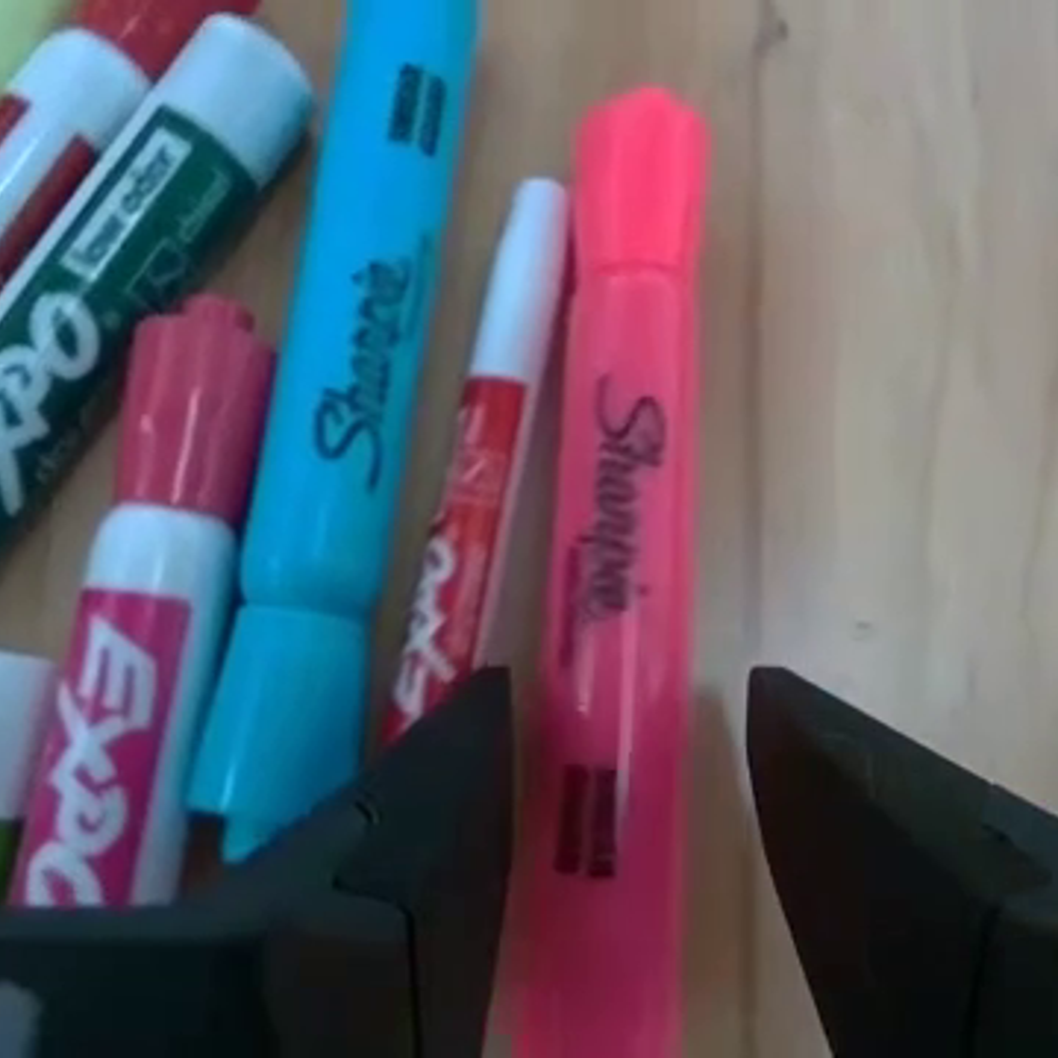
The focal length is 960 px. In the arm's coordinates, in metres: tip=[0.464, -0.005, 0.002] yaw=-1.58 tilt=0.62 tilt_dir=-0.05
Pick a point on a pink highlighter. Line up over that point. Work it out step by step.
Pink highlighter: at (618, 589)
Spot straight below the gripper: (630, 694)
Gap right in the image ≈ -0.001 m
Gap up in the image ≈ 0.011 m
Image right, in the arm's axes = (cos(yaw), sin(yaw)) = (cos(-1.58), sin(-1.58)) = (-0.009, -1.000)
Image up, in the arm's axes = (-sin(yaw), cos(yaw)) = (1.000, -0.009)
Move = gap right × image right + gap up × image up = -0.001 × (-0.009, -1.000) + 0.011 × (1.000, -0.009) = (0.011, 0.001) m
Target = tip + move = (0.464, -0.005) + (0.011, 0.001) = (0.475, -0.004) m
Distance to move = √(0.011² + 0.001²) = 0.011 m
Lined up before the move (within 0.02 m)? 0.011 < 0.02, so yes
